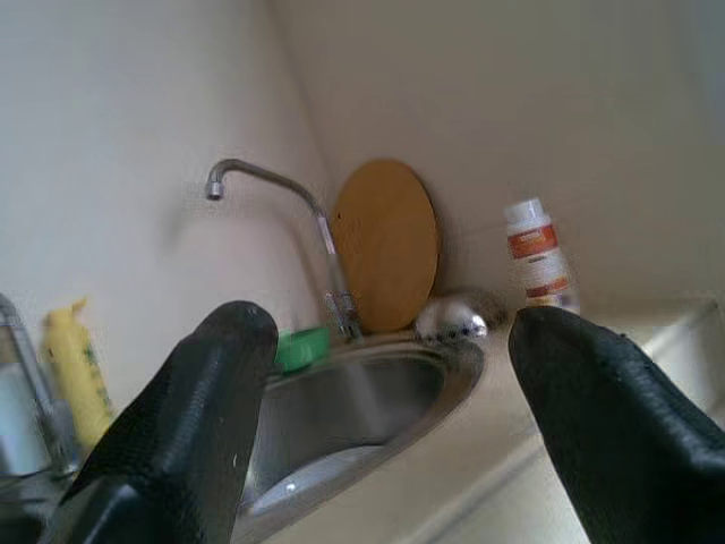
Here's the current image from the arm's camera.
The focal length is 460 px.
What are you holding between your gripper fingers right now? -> I'm not holding anything; my gripper fingers are open and apart.
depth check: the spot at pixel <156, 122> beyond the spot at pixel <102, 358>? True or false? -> True.
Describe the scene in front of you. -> I see a metal sink set in a pale counter in the corner of a room, with a curved metal faucet above it. Around the sink are a round wooden-coloured board leaning on the wall, a green item, a shiny metal object with holes, a yellow bottle and a white bottle with an orange and white label. My two dark gripper fingers are in the foreground.
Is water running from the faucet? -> No, no water is coming out of the faucet.
